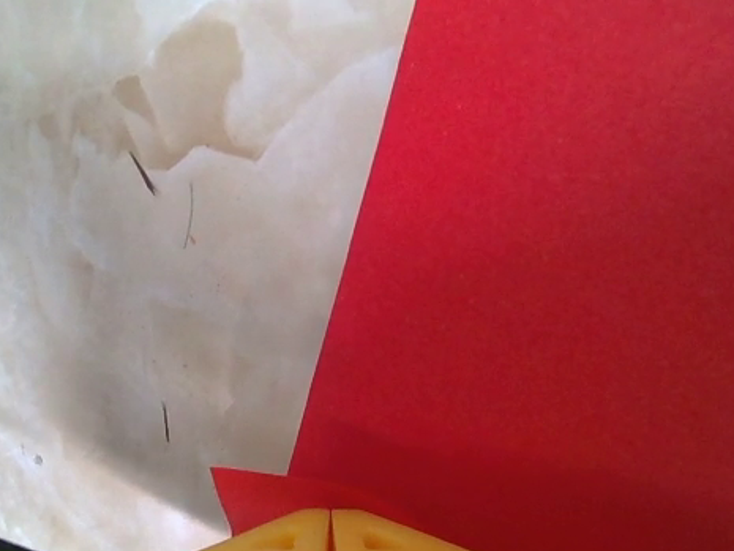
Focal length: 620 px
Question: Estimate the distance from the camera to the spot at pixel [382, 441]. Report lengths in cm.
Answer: 10.1cm

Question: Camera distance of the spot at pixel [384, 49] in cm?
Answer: 9.4cm

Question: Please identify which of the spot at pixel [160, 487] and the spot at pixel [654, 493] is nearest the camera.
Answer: the spot at pixel [654, 493]

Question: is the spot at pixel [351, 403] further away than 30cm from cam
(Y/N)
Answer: N

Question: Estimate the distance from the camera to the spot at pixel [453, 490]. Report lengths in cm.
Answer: 9.5cm

